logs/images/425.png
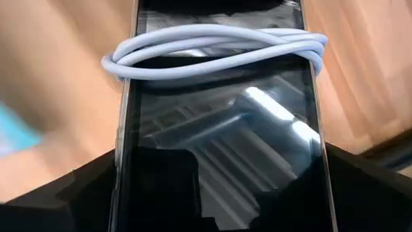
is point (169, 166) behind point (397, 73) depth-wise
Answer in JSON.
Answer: {"answer": false}
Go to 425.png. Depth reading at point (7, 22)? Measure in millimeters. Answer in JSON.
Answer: {"answer_mm": 197}
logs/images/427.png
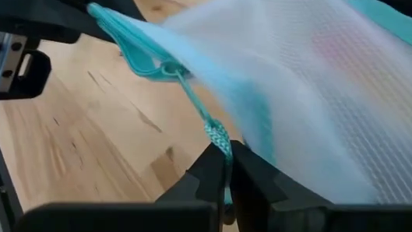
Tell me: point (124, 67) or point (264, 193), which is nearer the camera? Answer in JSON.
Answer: {"answer": "point (264, 193)"}
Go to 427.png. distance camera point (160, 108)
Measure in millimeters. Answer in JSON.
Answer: {"answer_mm": 267}
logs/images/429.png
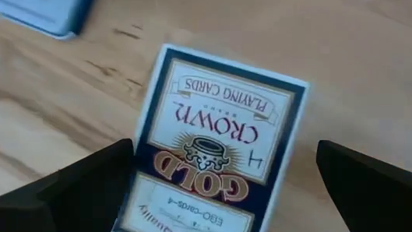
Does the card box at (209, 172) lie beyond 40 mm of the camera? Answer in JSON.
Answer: {"answer": true}
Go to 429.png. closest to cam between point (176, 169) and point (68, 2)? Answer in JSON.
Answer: {"answer": "point (176, 169)"}
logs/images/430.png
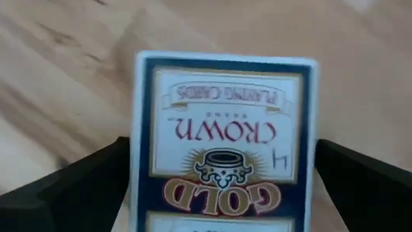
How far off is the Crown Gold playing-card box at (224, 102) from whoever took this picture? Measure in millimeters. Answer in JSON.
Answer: {"answer_mm": 82}
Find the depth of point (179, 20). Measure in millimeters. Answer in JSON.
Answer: {"answer_mm": 99}
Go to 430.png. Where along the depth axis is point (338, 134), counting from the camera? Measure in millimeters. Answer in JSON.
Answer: {"answer_mm": 104}
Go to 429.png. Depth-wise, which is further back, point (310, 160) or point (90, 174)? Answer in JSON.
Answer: {"answer": "point (310, 160)"}
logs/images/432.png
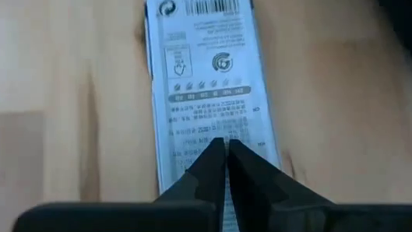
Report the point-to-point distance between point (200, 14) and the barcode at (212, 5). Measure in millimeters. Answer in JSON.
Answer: {"answer_mm": 8}
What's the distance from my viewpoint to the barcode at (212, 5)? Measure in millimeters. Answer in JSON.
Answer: {"answer_mm": 116}
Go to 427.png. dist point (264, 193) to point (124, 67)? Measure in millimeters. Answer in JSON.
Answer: {"answer_mm": 297}
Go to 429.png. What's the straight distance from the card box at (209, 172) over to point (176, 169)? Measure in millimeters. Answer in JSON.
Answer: {"answer_mm": 13}
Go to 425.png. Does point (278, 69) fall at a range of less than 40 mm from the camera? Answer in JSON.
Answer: {"answer": false}
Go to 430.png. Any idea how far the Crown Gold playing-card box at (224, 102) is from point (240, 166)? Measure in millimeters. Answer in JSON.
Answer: {"answer_mm": 22}
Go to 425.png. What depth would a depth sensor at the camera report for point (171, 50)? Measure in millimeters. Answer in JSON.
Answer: {"answer_mm": 92}
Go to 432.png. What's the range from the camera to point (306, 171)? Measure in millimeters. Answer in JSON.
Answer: {"answer_mm": 118}
